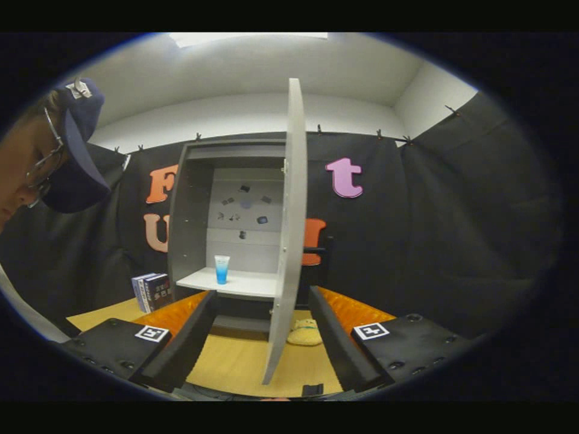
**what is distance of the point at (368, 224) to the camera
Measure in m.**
I'd say 1.023 m.

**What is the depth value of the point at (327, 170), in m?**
The camera is 1.066 m from the point at (327, 170).

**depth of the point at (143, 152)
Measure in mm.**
1013 mm from the camera.

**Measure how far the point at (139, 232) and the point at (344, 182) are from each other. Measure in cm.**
Best guess: 132.2 cm.

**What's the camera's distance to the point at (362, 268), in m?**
Close to 1.001 m.

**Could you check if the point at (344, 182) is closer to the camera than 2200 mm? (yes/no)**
Yes

